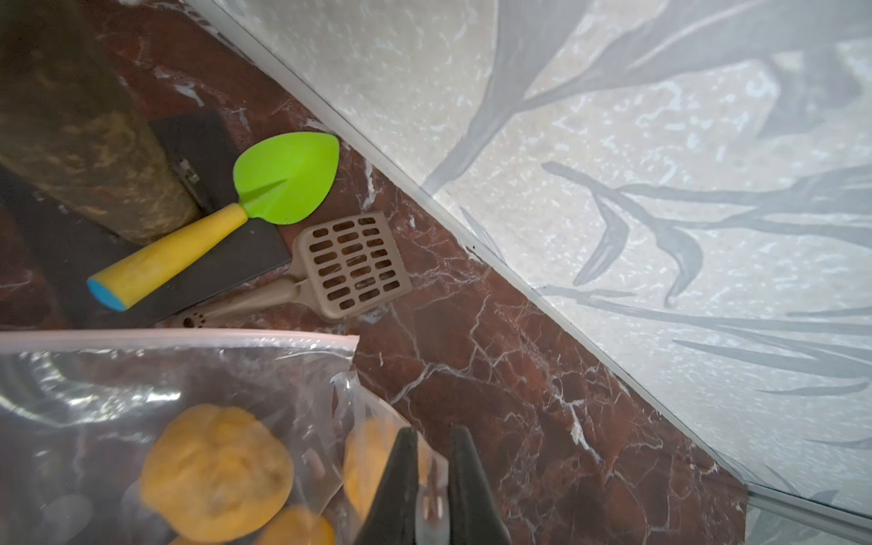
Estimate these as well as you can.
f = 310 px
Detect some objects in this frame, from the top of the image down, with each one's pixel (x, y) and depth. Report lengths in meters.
green toy shovel: [281, 179], 0.276 m
brown litter scoop: [342, 269], 0.274 m
black flat board: [76, 313], 0.211 m
orange round food: [215, 474], 0.187 m

